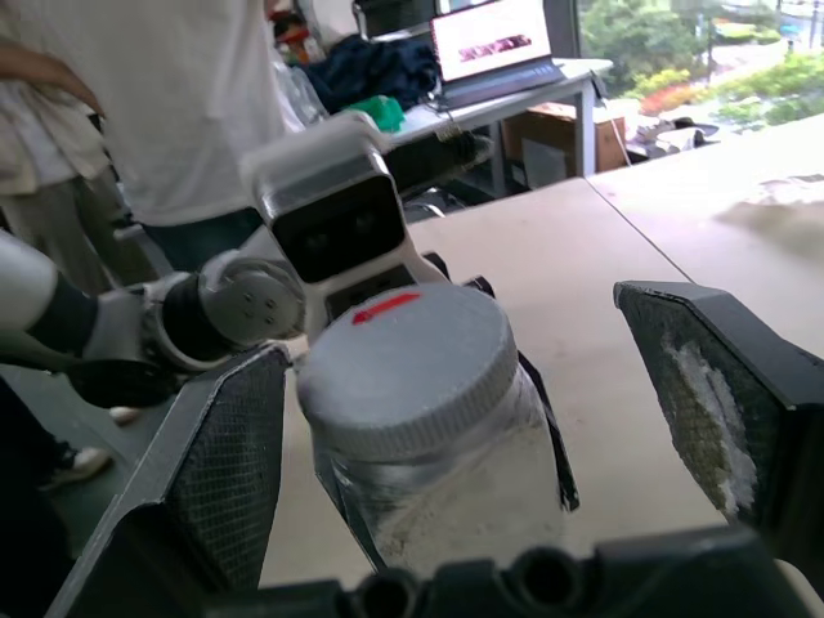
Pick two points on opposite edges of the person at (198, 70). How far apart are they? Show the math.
Actual size: about 36.1 cm
Edges: (105, 134), (266, 25)
Size in pixels = sqrt((266 - 105)^2 + (134 - 25)^2) = 194 px
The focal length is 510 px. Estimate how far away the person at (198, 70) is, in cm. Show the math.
Depth = focal length * actual size / size in pixels = 510 * 36.1 / 194 = 94.9 cm
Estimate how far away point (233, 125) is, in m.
0.937
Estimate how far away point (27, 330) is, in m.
0.276
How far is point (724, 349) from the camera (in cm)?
6.8
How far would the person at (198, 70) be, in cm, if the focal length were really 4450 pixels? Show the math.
Depth = focal length * actual size / size in pixels = 4450 * 36.1 / 194 = 828.1 cm
